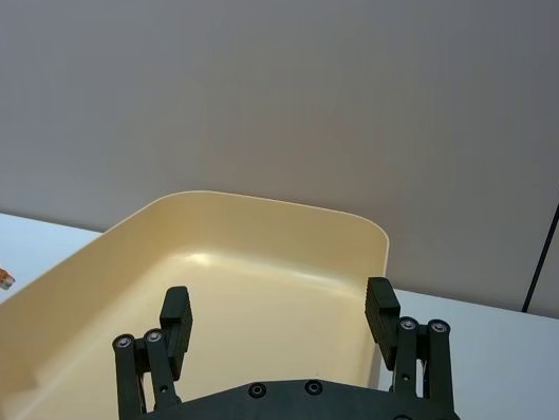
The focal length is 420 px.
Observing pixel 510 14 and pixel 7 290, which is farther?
pixel 7 290

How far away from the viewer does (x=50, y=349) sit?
33.4 centimetres

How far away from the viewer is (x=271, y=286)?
0.443 metres

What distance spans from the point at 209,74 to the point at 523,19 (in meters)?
0.274

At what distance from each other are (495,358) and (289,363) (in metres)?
0.185

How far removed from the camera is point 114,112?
17.95 inches

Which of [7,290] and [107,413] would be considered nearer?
[107,413]

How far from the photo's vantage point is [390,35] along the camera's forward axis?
13.88 inches

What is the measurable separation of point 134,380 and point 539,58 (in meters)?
0.370

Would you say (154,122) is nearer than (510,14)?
No

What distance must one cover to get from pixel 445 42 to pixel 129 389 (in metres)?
0.345

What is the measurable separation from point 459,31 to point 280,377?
0.319m

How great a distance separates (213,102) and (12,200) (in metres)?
0.339

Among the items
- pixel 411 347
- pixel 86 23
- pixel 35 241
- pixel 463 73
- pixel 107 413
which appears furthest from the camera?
pixel 35 241

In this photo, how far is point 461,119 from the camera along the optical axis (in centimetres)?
37.0

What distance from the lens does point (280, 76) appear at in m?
0.393

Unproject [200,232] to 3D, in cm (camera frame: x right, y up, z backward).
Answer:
(-9.0, -2.5, -47.2)

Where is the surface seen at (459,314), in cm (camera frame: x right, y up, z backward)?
(18.0, -10.5, -41.9)

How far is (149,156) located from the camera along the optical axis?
47.0cm

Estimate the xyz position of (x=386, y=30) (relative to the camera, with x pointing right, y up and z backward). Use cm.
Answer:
(9.1, 15.3, -35.2)

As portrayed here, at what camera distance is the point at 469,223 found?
1.351ft

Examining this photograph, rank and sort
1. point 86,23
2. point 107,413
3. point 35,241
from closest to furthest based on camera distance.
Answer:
point 107,413
point 86,23
point 35,241

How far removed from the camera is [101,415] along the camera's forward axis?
0.306 metres
